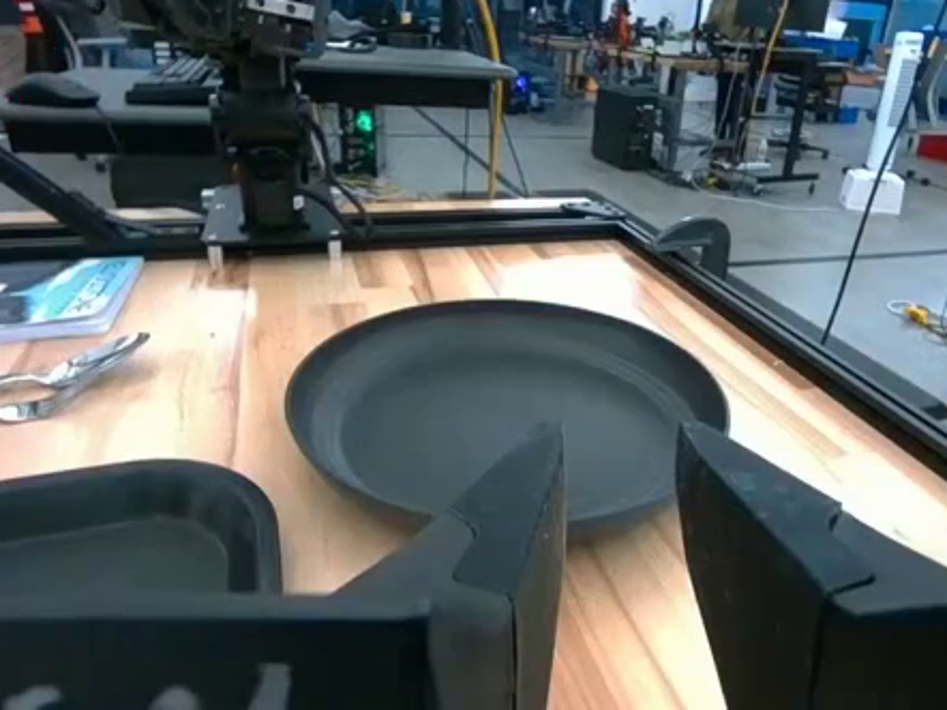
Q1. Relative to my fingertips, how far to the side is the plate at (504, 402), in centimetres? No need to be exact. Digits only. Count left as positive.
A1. 5

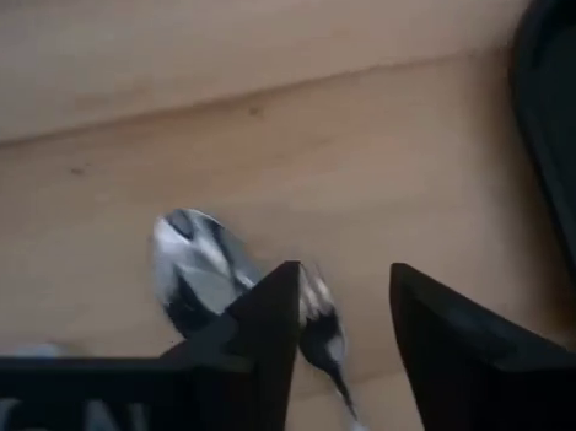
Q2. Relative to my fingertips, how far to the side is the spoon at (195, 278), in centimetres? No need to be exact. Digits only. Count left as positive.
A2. 6

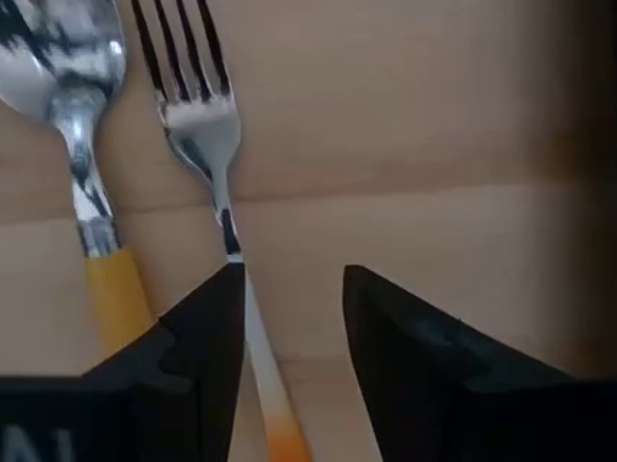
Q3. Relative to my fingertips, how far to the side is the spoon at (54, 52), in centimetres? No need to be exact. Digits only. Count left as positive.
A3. 6

